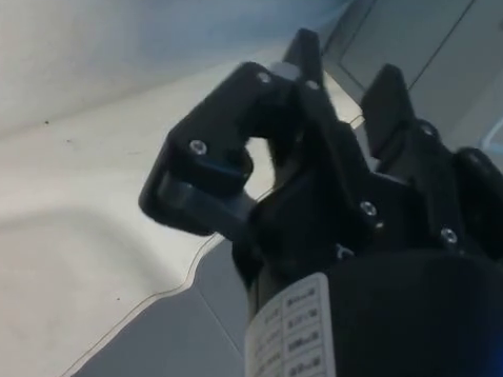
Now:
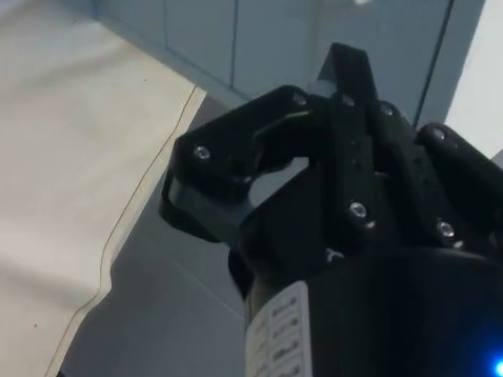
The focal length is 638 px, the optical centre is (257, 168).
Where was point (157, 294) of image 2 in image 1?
hidden
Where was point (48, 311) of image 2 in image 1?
[136, 289]
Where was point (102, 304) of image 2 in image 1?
hidden
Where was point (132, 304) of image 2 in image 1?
hidden
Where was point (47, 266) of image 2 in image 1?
[161, 252]
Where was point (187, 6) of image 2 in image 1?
[445, 97]
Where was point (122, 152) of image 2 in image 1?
[263, 172]
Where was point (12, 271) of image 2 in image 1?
[138, 248]
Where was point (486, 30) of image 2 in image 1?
out of view
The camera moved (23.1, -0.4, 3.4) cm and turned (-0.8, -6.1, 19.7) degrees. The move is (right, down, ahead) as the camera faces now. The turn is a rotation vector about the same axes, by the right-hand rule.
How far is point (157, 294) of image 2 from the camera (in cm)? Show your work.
Same point in image 1: hidden, so can't triangulate
Depth ≈ 154.2 cm
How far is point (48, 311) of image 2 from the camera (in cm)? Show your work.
Same point in image 1: (136, 289)
Lens distortion: small
Without the rotation = (136, 289) rotated by (0.8, 6.1, -19.7) degrees = (250, 300)
Shift in x = 250 - 48 = 202 px
Pixels from centre = 250 - 257 = -7 px
Depth = (focal length × move right - pixels from centre × move ahead) / shift = (638 × 23.1 - (-7) × 3.4) / 202 = (14737.8 - (-23.8)) / 202 = 14761.6 / 202 = 73.1 cm
